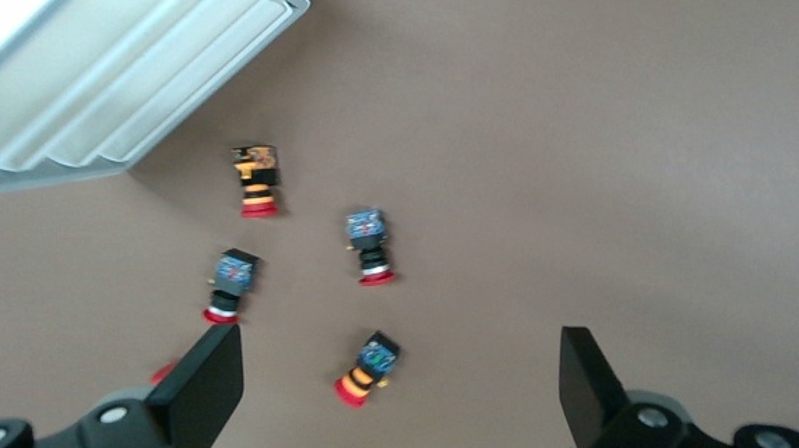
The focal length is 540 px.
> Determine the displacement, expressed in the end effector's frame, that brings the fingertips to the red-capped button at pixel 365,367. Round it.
left: 6 cm, then down: 20 cm, then forward: 39 cm
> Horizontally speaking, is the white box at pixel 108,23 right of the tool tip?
no
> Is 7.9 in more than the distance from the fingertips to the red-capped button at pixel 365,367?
no
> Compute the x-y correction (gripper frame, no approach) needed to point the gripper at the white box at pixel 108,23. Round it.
left: 21 cm, then up: 13 cm
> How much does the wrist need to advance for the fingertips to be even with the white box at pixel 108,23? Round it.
21 cm
